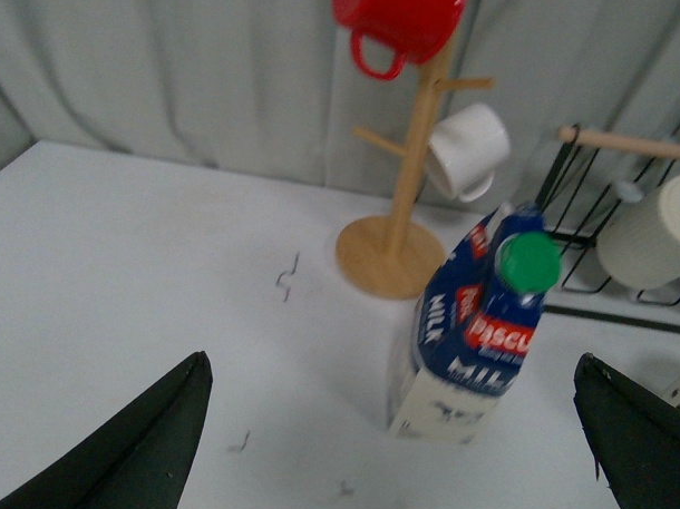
far object point x=266, y=70 vs point x=436, y=77	point x=266, y=70
lens-to-point x=28, y=375 distance (mm)	378
camera-nearest of point x=76, y=491 and point x=89, y=316	point x=76, y=491
deeper object, point x=36, y=157 vs point x=253, y=32	point x=36, y=157
